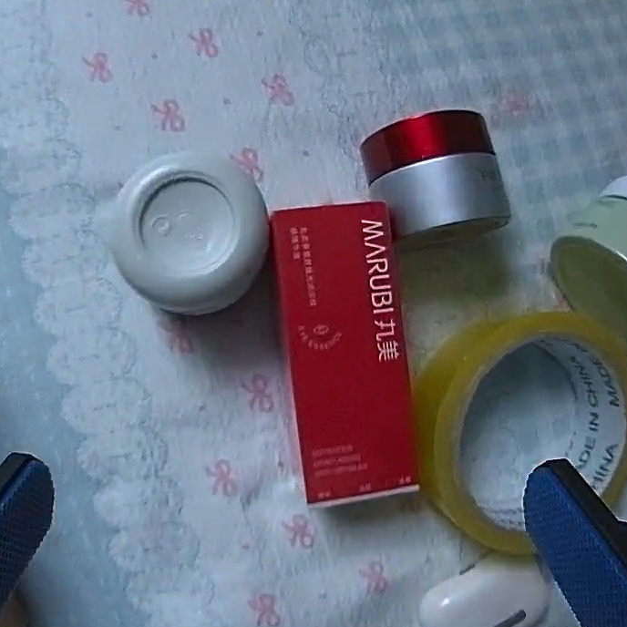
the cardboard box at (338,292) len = 10.2 cm.
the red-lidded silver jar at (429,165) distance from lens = 18.8 cm.
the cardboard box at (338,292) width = 4.1 cm.
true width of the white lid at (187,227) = 5.3 cm.
